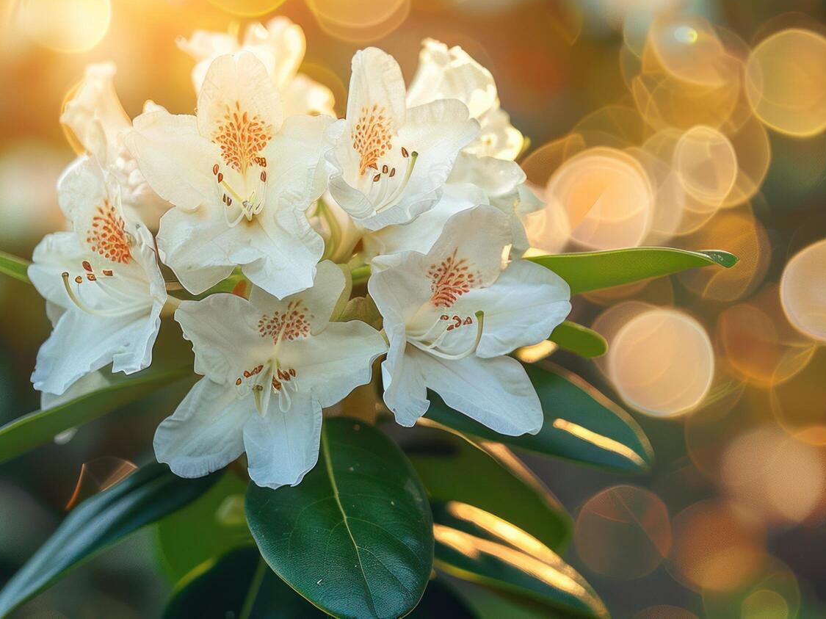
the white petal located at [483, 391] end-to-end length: 0.041m
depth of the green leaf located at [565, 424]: 0.372m
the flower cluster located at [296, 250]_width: 0.133m
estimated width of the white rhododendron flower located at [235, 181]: 0.060m
